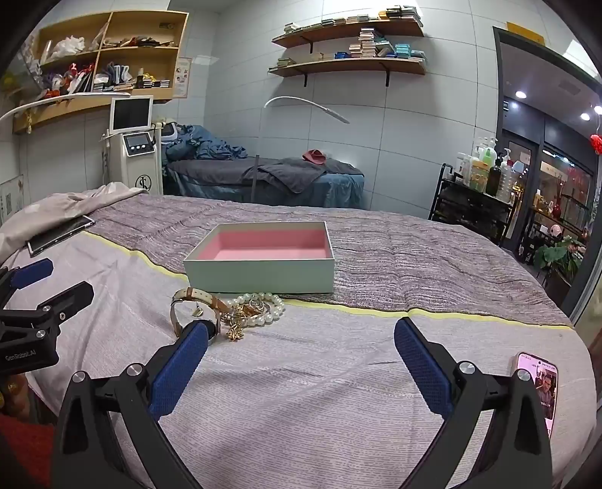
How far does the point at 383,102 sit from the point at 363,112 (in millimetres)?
165

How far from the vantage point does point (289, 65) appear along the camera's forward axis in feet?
4.545

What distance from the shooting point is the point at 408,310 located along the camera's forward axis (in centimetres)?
25.4

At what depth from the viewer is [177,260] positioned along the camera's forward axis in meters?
0.371

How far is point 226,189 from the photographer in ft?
4.224

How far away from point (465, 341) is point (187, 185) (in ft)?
5.967

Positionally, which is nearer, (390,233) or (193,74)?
(390,233)

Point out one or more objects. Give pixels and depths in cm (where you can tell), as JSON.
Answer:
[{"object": "beige-strap watch", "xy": [191, 306], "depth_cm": 26.7}, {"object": "pearl bracelet", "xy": [263, 308]}, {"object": "pendant", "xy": [237, 329], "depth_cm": 22.7}, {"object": "lit screen", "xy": [541, 389]}, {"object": "tablet", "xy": [59, 236]}]

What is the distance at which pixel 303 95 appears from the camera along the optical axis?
159.9cm

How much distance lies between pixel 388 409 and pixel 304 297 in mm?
175

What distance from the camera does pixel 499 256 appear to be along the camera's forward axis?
39.6 centimetres

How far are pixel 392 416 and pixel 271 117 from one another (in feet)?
7.138

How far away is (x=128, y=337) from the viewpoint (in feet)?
0.646

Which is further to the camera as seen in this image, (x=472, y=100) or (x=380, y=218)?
(x=472, y=100)

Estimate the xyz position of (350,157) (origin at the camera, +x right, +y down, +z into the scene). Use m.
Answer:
(0.343, -0.612, 1.535)

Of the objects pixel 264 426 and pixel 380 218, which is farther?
pixel 380 218

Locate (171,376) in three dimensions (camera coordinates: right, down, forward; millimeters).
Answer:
(-48, 48, 66)

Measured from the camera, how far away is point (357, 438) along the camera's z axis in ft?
0.395
